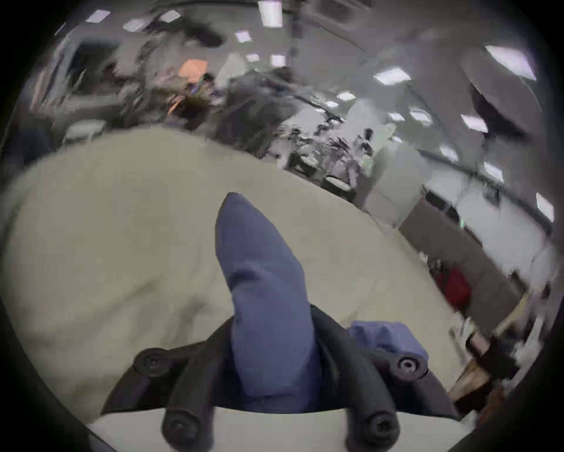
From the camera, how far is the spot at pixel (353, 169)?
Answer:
2.862 m, roughly.
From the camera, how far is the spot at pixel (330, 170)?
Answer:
3.745 m, roughly.
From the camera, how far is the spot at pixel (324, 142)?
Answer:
3.230 m, roughly.
